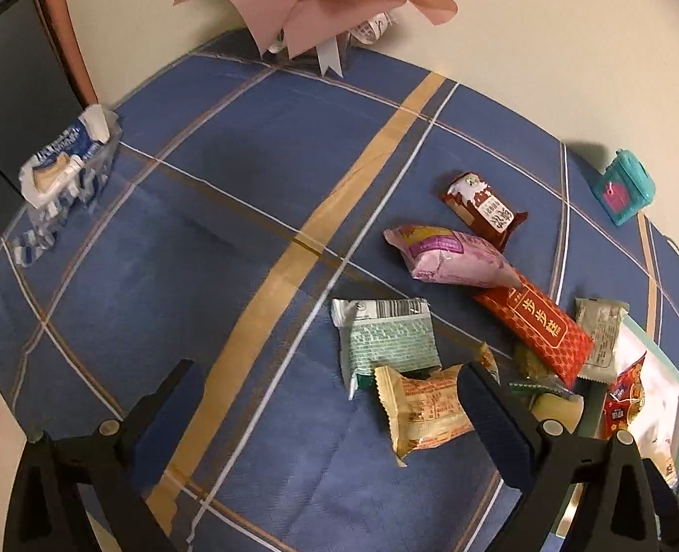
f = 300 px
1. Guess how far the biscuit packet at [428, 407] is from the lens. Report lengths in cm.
16.1
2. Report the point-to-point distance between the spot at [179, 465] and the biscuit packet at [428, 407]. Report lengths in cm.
18.1
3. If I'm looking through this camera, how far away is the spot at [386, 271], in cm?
24.4
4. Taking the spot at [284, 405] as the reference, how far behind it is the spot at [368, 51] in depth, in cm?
21.3
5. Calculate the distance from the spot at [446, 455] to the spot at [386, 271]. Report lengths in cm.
15.4
